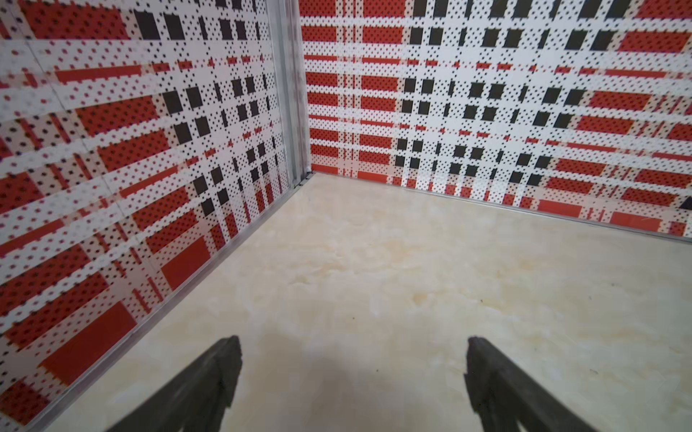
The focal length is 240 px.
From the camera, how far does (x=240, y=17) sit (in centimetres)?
33.2

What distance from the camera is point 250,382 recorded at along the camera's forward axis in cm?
19.6

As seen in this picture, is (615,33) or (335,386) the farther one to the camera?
(615,33)

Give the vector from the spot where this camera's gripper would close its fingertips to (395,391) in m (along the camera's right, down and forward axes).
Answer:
(0.037, 0.083, 0.099)

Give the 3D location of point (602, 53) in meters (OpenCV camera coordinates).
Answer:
(0.345, -0.203, 0.327)

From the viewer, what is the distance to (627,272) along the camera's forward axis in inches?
12.26

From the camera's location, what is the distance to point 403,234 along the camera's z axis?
1.188 feet

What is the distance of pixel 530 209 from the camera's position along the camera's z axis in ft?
1.471

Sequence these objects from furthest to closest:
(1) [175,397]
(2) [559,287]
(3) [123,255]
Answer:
1. (2) [559,287]
2. (3) [123,255]
3. (1) [175,397]

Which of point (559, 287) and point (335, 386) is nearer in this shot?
point (335, 386)

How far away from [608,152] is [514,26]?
24.1 cm

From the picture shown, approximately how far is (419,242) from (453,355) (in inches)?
5.90

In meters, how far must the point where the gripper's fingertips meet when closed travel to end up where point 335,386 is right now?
0.129

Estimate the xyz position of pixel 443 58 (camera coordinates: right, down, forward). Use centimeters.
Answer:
(14.9, -22.8, 37.9)

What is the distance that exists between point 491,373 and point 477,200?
44.3cm

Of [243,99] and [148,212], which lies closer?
[148,212]

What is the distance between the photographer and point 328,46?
420 millimetres

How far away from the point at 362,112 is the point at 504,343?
390 millimetres

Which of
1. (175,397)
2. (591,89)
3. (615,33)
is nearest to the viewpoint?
(175,397)

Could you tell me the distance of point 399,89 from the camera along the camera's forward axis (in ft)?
1.376

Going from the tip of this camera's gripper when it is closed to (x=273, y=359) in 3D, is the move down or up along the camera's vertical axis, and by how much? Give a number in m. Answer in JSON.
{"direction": "down", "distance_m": 0.069}

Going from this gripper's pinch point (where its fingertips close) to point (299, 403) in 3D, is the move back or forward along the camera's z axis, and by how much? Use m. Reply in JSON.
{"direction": "forward", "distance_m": 0.090}

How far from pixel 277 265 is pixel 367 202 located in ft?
0.665

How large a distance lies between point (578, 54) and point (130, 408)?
61.3 centimetres

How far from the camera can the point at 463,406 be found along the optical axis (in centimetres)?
18.7

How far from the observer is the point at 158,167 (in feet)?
0.890

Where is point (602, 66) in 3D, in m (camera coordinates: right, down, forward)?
(0.351, -0.190, 0.334)
